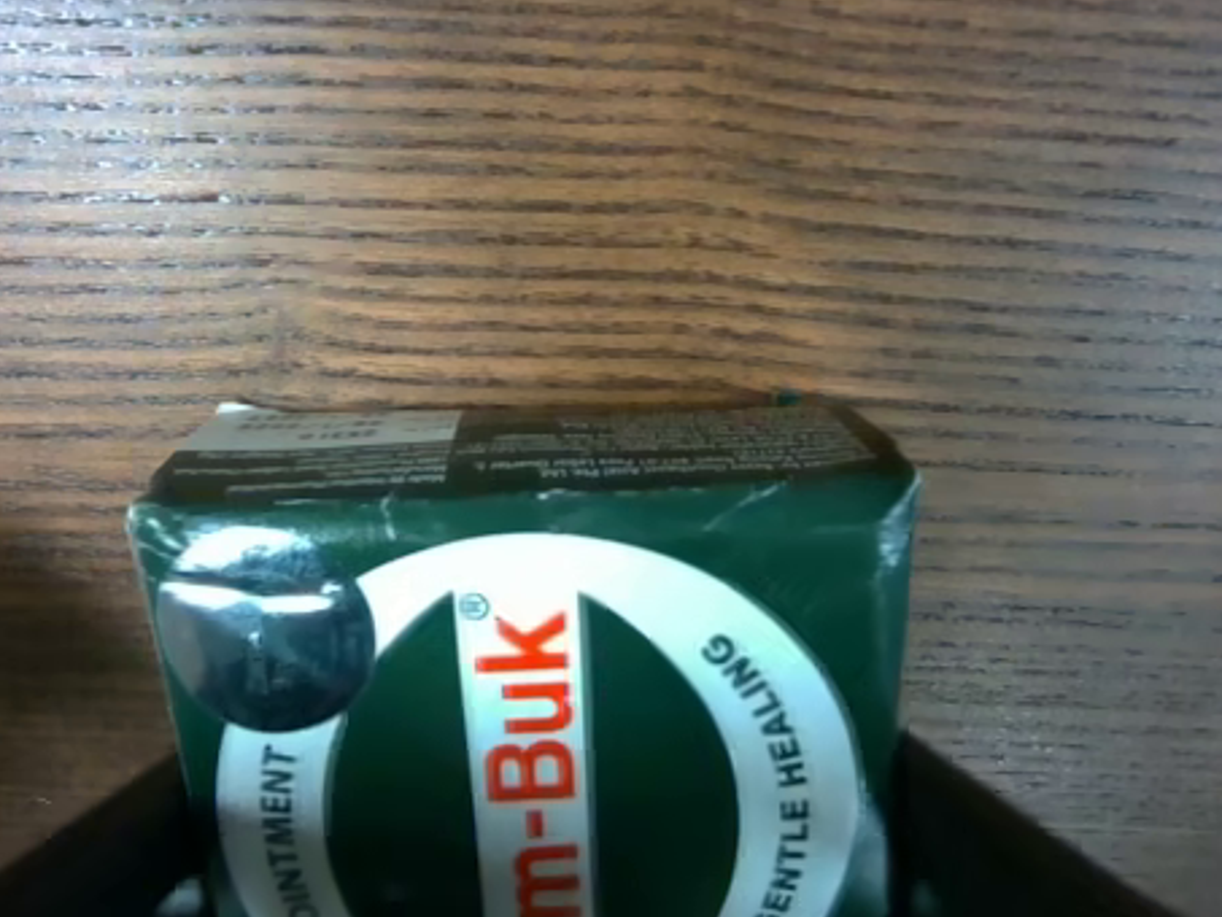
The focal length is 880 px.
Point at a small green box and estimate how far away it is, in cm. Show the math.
Pixel: (530, 621)
Edge pixels: (165, 672), (899, 672)
Size in the image = 899 - 165 = 734 px
Actual size: about 6.0 cm
Depth = focal length * actual size / size in the image = 880 * 6.0 / 734 = 7.2 cm
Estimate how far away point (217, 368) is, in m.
0.09
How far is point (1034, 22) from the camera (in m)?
0.08
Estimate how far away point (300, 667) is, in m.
0.07
